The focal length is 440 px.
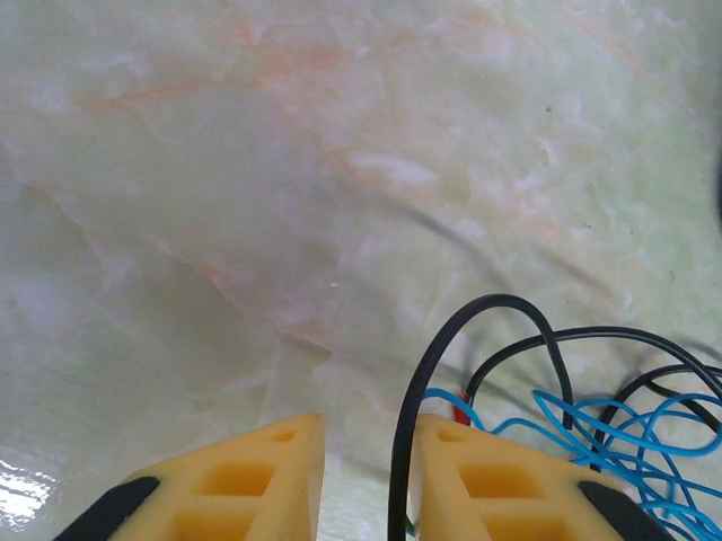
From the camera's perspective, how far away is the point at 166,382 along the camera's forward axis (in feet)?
0.376

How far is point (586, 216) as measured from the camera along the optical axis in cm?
16.9

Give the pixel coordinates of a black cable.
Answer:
[485, 304]

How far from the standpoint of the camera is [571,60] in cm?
17.0

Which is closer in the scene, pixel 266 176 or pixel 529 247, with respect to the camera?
pixel 266 176

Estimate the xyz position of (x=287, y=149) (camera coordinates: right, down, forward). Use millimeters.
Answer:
(-22, -35, 129)

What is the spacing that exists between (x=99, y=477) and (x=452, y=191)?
129 mm

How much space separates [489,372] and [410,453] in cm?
7.3

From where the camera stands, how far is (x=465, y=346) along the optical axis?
0.484 feet

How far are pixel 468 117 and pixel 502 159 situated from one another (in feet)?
0.063

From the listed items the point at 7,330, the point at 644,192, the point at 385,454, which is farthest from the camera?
the point at 644,192

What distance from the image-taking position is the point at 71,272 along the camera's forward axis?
0.354 feet

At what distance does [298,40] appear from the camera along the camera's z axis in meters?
0.131

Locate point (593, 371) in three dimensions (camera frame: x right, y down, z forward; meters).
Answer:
(0.089, 0.039, 0.168)

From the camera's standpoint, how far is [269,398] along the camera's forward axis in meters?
0.124

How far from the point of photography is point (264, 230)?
12.5 centimetres

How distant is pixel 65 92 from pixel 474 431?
123mm

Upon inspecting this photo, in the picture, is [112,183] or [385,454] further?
[385,454]
